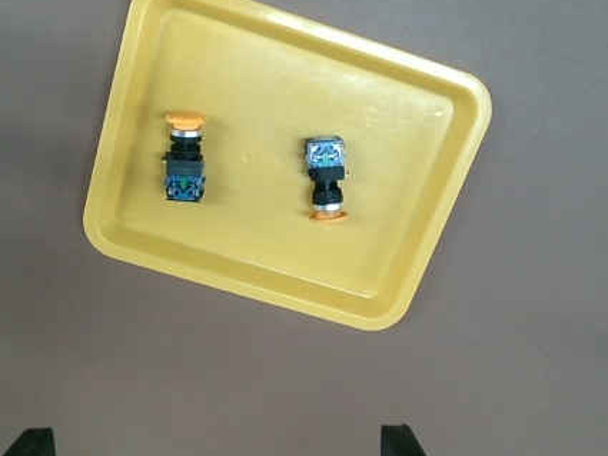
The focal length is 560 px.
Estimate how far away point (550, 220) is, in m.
0.551
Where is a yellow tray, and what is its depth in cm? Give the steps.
Location: (275, 77)
Opposite edges: (109, 105), (448, 215)
Size in pixels = sqrt((448 - 109)^2 + (215 - 105)^2) = 356 px
True size: about 33.3 cm
Depth = focal length * true size / size in pixels = 560 * 33.3 / 356 = 52.4 cm
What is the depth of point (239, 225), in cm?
55.9
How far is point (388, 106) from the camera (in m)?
0.520
